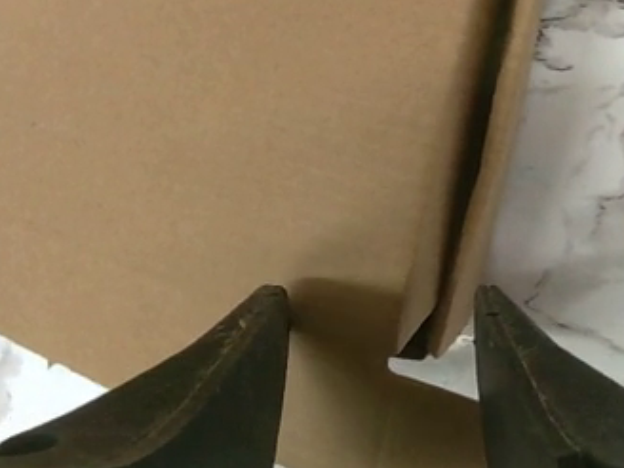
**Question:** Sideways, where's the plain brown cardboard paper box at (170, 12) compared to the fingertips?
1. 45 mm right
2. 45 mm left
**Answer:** 2

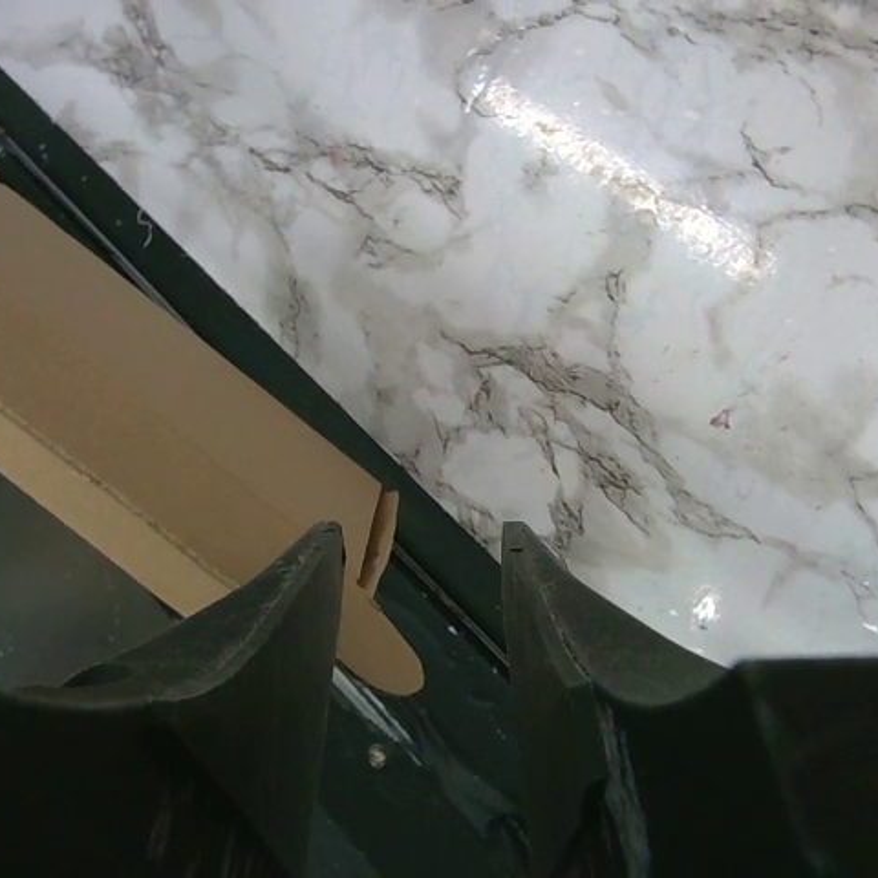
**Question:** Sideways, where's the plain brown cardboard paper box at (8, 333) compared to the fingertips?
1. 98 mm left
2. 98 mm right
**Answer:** 1

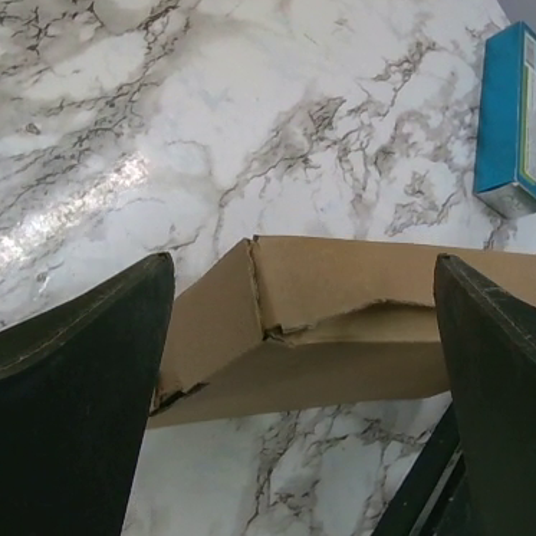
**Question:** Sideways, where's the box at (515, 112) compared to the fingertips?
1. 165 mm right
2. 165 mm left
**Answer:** 1

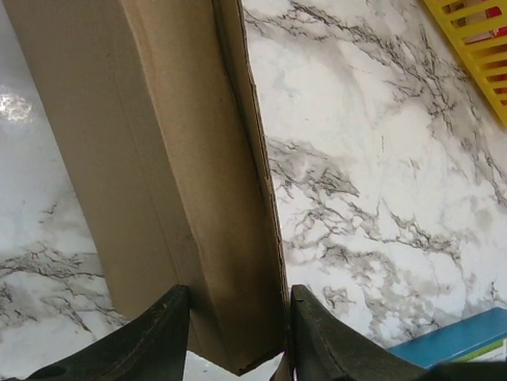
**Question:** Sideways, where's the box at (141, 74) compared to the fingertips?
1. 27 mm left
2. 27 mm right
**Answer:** 1

